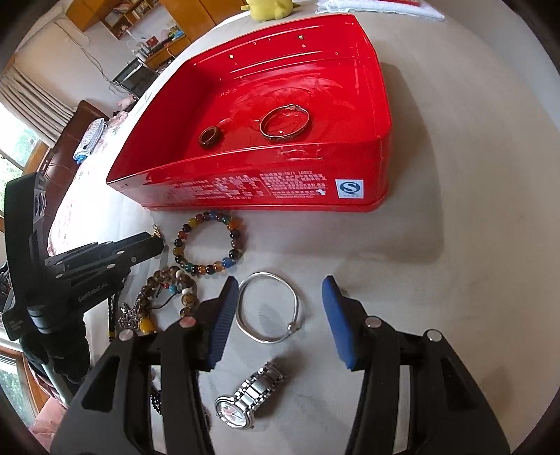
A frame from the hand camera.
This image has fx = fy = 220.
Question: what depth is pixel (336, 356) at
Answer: Somewhere near 4.3 inches.

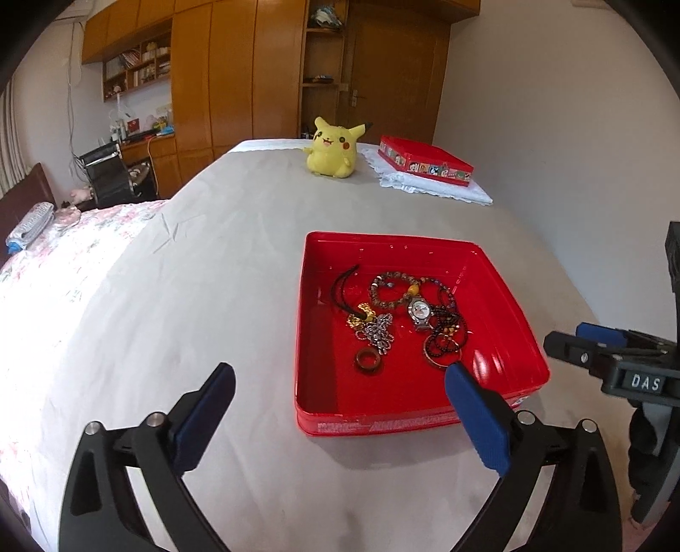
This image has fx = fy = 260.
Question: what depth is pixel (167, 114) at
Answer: Somewhere near 73.9 inches.

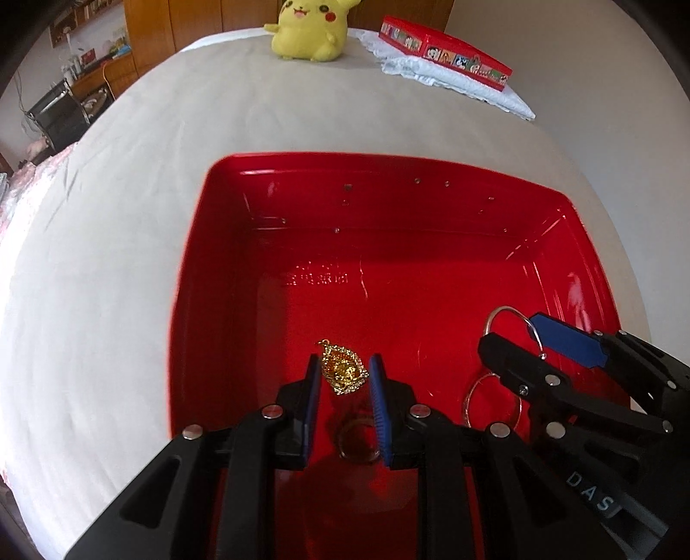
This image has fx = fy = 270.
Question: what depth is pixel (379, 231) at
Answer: Somewhere near 7.2 inches.

